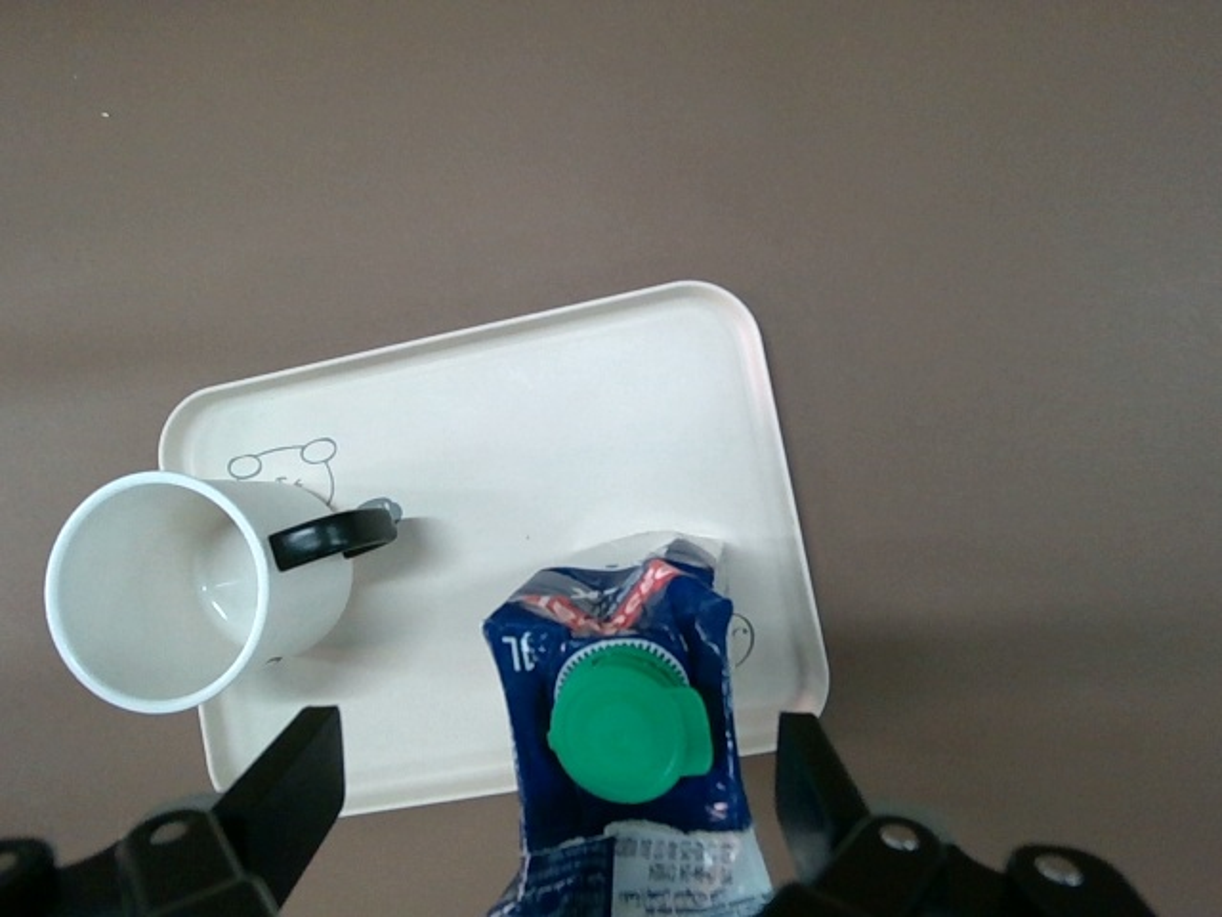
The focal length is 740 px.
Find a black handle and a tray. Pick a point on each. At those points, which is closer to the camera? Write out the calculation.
Black handle: at (354, 533), depth ≈ 31.2 cm
Tray: at (531, 440), depth ≈ 36.5 cm
Compare the depths: 31.2 < 36.5
Closer: black handle
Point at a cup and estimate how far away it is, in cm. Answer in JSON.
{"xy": [188, 581], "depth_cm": 37.2}
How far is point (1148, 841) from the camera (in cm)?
32.5
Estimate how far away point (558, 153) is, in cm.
37.0
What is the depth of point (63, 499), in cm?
39.6
